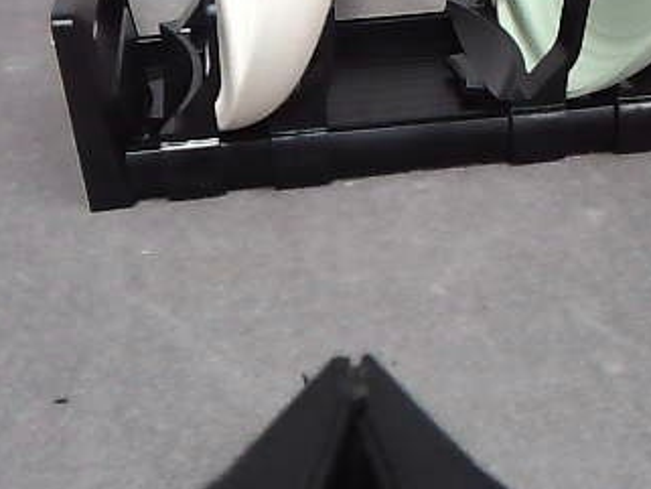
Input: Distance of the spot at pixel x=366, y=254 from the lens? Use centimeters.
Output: Looks like 33.0 centimeters.
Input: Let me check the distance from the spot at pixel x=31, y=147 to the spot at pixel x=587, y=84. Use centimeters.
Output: roughly 23.3 centimeters
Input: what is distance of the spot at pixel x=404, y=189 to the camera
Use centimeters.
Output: I'd say 36.2 centimeters.
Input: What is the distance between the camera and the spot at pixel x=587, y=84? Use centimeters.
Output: It's roughly 35.1 centimeters from the lens.
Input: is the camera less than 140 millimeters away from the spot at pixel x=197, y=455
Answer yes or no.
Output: no
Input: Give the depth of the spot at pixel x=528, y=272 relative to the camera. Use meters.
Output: Maybe 0.319 meters.
